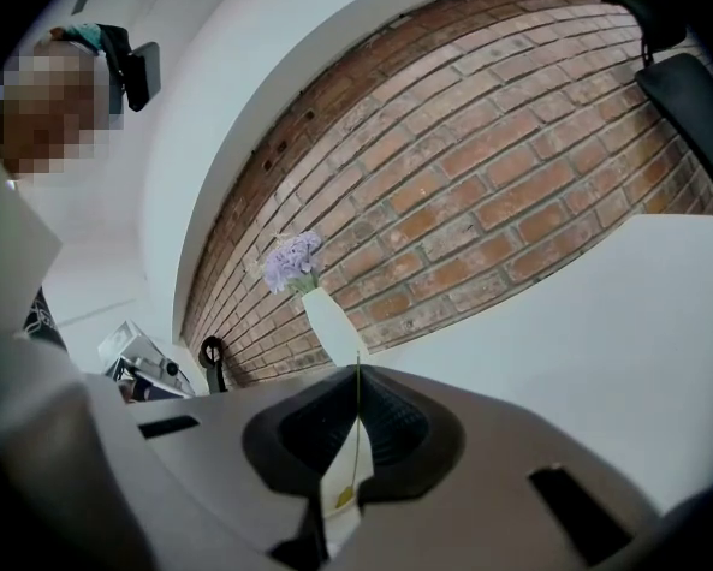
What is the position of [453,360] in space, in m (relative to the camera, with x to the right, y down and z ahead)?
(0.158, 0.123, 0.265)

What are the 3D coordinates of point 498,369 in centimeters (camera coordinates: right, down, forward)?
(18.4, 11.1, 18.9)

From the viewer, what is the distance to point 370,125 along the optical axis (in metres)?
0.322

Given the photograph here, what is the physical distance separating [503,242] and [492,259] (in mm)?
39

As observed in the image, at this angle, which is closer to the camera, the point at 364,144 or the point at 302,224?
the point at 364,144

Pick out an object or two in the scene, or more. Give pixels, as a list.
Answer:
- spoon [354,432]

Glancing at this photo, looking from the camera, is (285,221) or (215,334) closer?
(285,221)

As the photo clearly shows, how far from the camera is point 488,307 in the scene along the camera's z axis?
325mm

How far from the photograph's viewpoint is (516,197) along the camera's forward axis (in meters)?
0.250

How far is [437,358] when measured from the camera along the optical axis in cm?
29.6

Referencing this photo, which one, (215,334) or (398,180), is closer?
(398,180)

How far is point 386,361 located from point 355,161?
0.468 metres

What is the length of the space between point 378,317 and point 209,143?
2.307 ft

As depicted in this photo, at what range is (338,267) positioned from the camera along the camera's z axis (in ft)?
1.488

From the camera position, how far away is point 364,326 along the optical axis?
46.4 cm

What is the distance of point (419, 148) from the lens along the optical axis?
0.984ft

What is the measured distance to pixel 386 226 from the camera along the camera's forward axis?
374mm

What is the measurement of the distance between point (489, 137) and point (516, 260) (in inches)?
9.61
